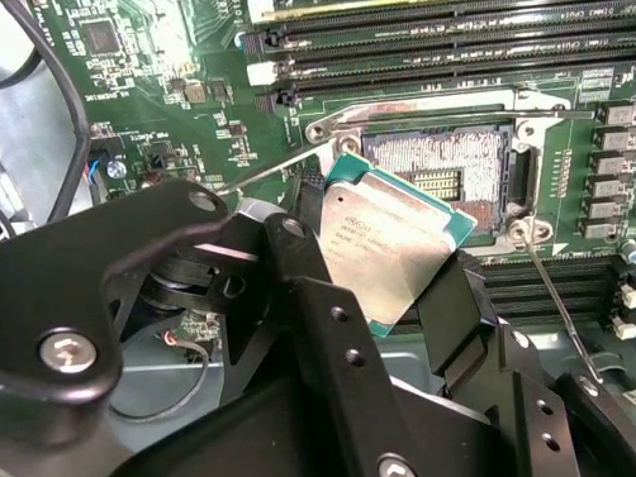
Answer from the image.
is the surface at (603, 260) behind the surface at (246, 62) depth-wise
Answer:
yes
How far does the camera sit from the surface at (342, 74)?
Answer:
approximately 18.7 centimetres
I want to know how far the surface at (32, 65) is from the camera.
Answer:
approximately 20.2 centimetres
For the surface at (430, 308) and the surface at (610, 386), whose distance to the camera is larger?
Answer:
the surface at (610, 386)
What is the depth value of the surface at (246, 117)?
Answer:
approximately 20.2 centimetres
